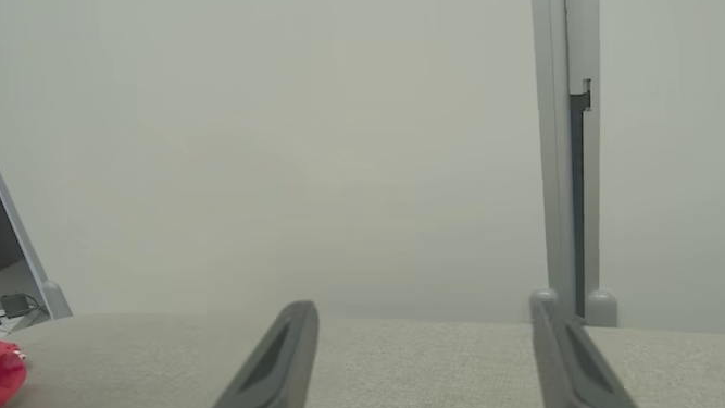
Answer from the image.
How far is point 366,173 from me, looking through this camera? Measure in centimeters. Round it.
73 centimeters
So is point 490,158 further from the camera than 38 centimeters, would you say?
yes
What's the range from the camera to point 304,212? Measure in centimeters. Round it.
80 centimeters
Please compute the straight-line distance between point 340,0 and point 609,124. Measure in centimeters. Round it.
35 centimeters
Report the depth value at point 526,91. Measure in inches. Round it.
24 inches
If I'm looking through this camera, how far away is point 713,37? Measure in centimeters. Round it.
52 centimeters
